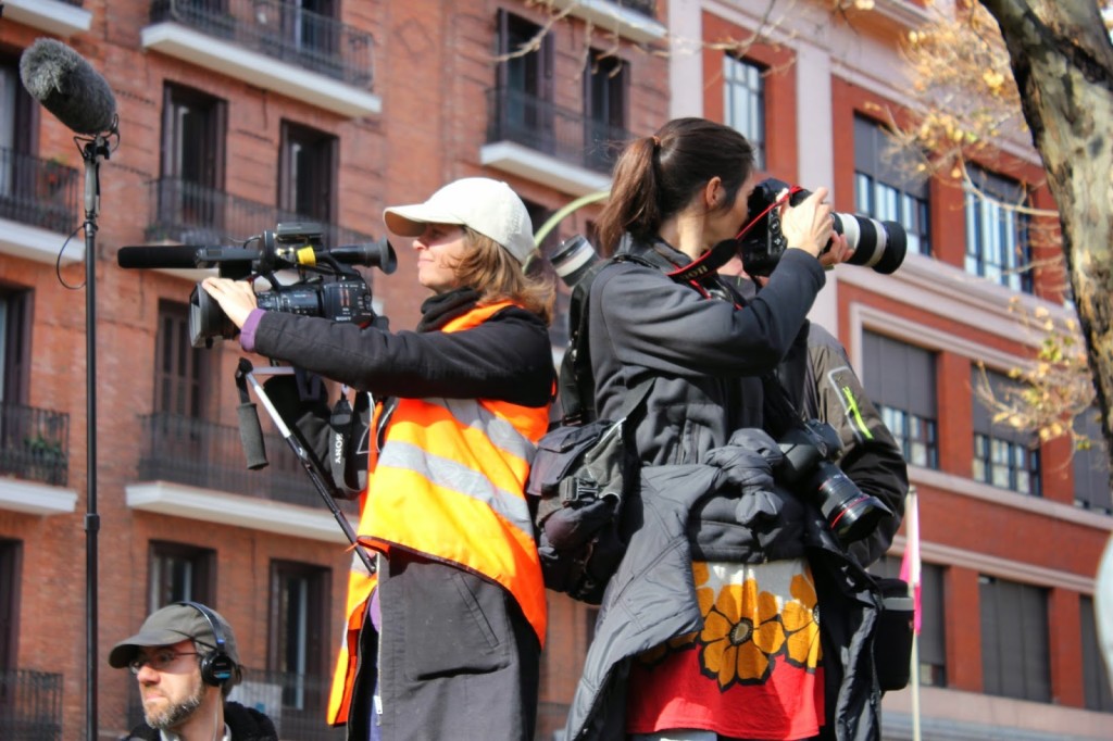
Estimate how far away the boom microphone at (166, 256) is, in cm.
891.3
